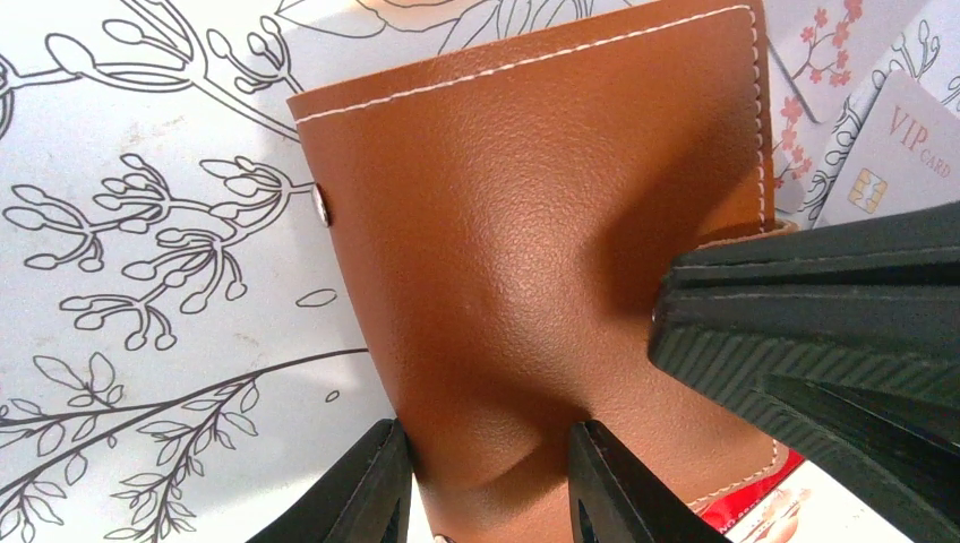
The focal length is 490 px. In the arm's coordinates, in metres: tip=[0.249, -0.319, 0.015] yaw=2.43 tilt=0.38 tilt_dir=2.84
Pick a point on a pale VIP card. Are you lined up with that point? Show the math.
Pale VIP card: pixel (898, 178)
Where the gripper would land: (491, 447)
Offset right in the picture: about 0.116 m
Offset up in the picture: about 0.045 m
Picture right, in the arm's axes = (cos(yaw), sin(yaw)) = (cos(2.43), sin(2.43)) = (-0.757, 0.653)
Picture up, in the arm's axes = (-sin(yaw), cos(yaw)) = (-0.653, -0.757)
Move = offset right * picture right + offset up * picture up = 0.116 * (-0.757, 0.653) + 0.045 * (-0.653, -0.757) = (-0.117, 0.042) m
Goal = tip + move = (0.249, -0.319) + (-0.117, 0.042) = (0.132, -0.277) m
Distance to move = sqrt((-0.117)^2 + 0.042^2) = 0.124 m
Lined up (within 0.02 m)? 0.124 >= 0.02, so no
